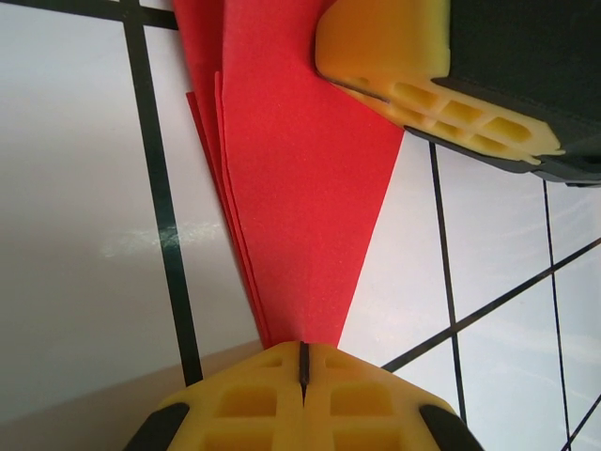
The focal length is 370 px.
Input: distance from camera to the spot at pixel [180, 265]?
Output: 3.2 in
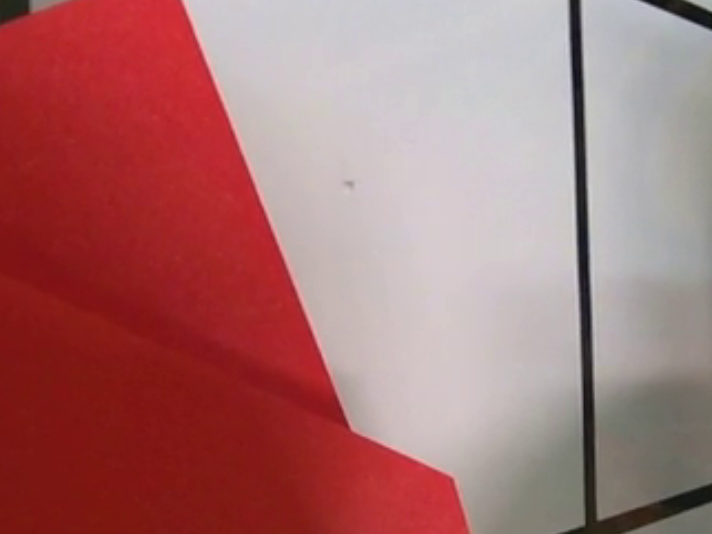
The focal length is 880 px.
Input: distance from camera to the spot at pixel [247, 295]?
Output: 3.8 in
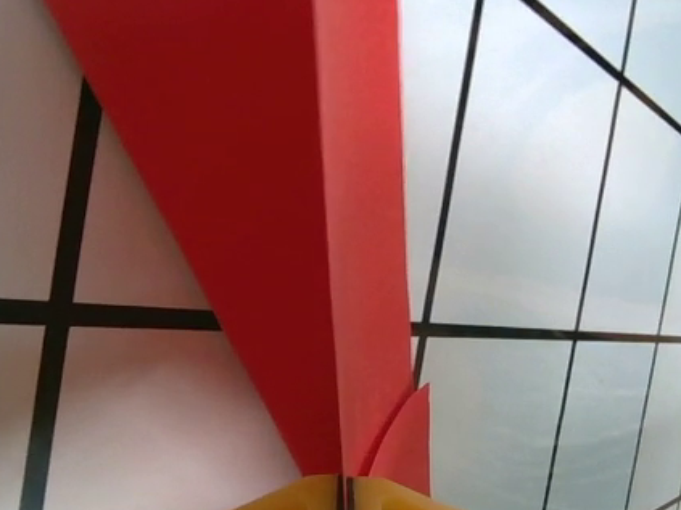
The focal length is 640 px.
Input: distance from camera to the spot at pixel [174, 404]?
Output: 4.7 in
